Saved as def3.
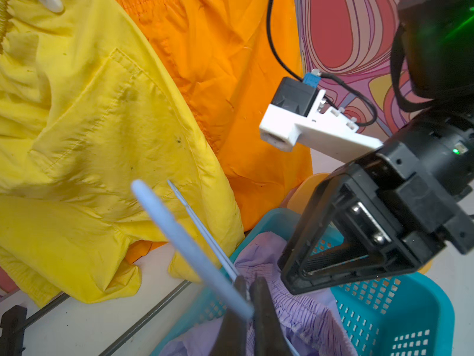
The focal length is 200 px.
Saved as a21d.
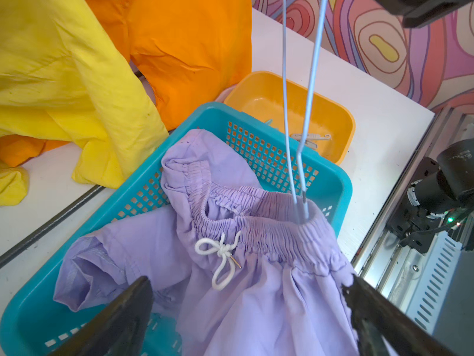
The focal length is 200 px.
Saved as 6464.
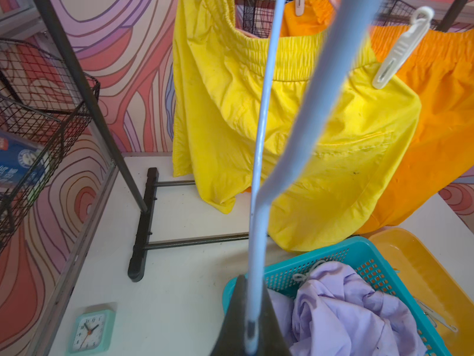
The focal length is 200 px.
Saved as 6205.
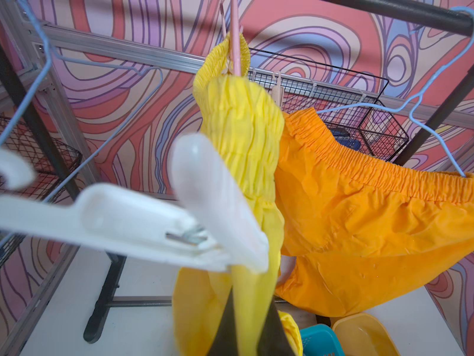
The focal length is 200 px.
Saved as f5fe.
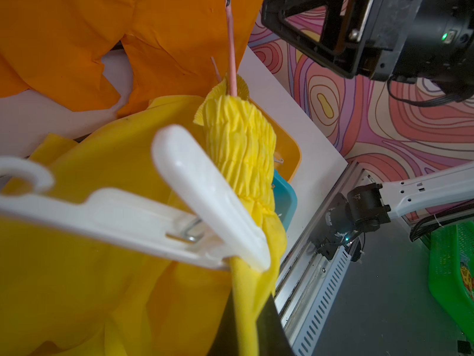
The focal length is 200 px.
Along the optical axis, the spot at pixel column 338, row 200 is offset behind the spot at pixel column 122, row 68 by 10.7 cm.
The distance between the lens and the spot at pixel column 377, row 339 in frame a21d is 7.2 cm.
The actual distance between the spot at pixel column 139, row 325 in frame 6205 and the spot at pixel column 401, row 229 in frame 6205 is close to 58.5 cm.
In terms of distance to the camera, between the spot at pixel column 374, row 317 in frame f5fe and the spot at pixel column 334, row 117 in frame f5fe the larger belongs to the spot at pixel column 334, row 117 in frame f5fe.
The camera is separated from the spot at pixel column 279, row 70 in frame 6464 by 25.5 cm.
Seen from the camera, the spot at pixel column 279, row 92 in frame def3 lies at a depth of 15.1 cm.
